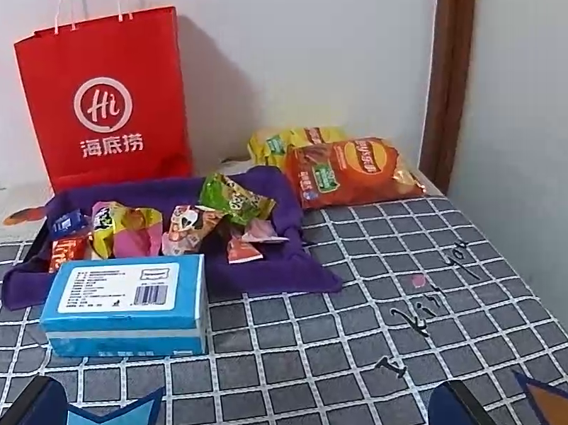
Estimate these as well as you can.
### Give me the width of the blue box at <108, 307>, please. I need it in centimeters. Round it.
About 10 cm

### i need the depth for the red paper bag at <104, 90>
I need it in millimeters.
About 547 mm

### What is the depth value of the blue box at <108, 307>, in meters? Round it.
About 0.38 m

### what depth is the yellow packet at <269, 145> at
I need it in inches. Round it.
About 26 in

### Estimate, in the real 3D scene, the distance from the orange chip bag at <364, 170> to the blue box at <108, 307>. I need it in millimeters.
About 401 mm

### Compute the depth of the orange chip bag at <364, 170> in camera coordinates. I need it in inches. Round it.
About 24 in

